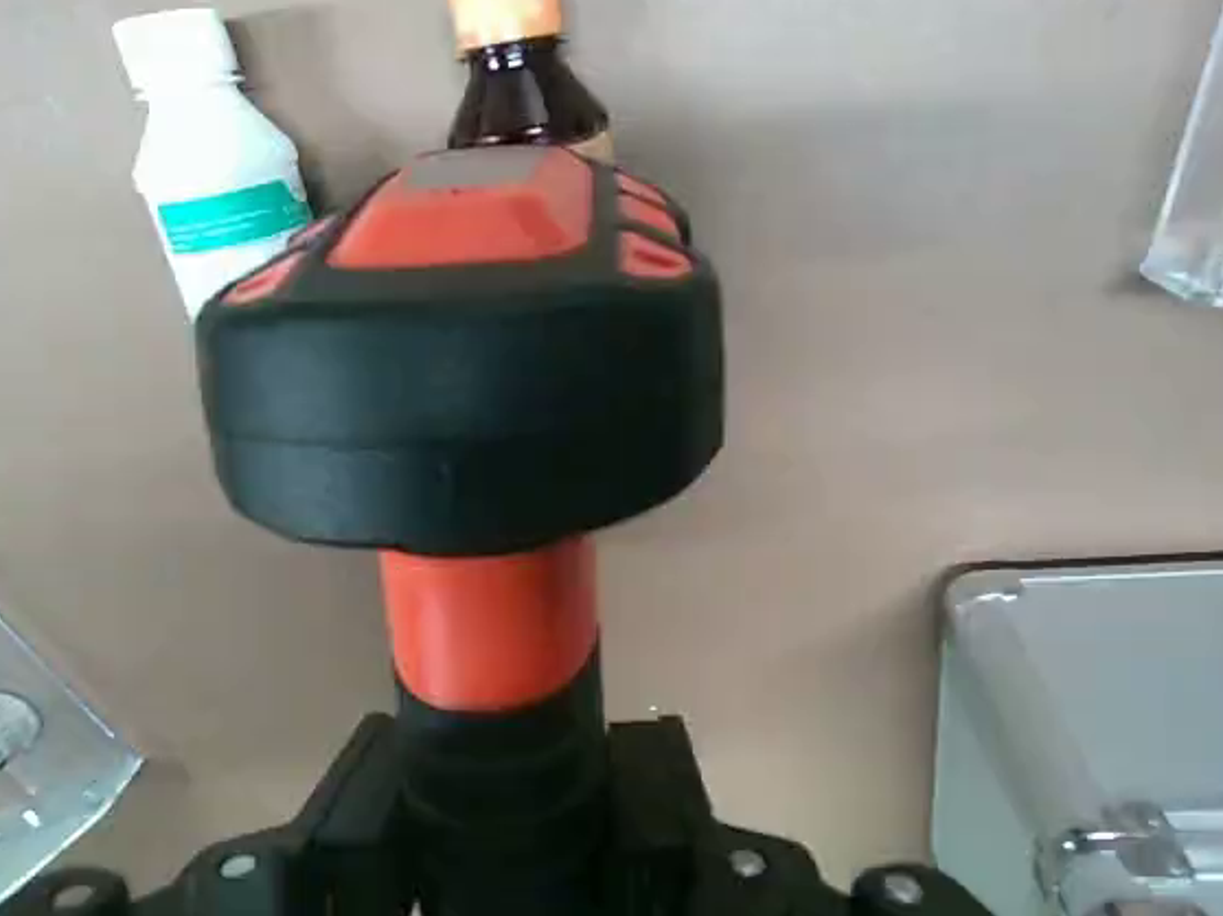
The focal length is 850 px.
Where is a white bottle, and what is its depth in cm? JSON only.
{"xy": [209, 165], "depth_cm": 22.8}
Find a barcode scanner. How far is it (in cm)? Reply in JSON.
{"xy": [463, 395], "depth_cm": 7.5}
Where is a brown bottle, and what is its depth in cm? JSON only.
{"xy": [520, 86], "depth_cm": 21.5}
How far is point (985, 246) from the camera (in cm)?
24.9
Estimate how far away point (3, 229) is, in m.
0.287
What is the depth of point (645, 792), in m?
0.119
